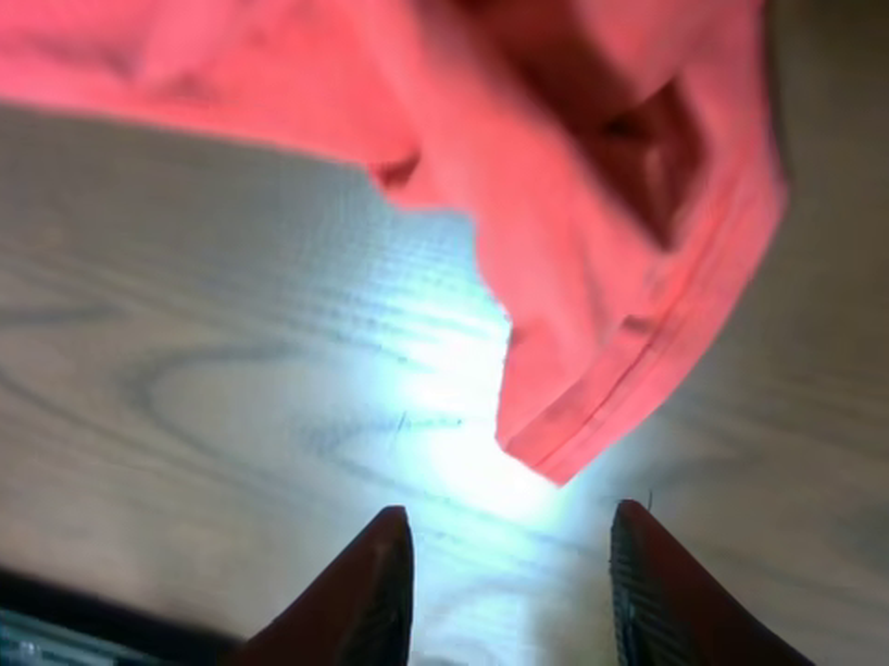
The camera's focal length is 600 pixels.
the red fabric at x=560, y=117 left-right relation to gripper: right
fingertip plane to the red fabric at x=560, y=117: 0.13 meters
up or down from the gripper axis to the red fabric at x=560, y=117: up
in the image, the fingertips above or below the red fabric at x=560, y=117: below
